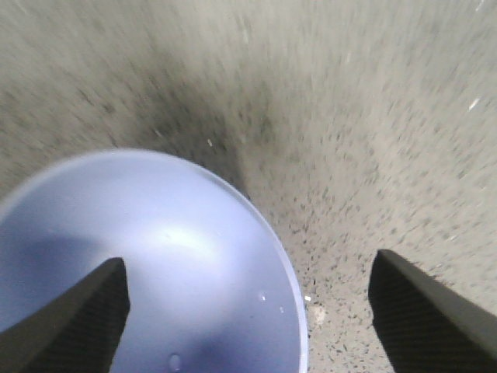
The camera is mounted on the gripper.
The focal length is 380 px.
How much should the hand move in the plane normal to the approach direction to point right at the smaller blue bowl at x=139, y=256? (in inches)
2.5 in left, 1.9 in down
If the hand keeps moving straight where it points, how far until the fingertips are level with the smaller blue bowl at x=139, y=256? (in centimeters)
9.2 cm
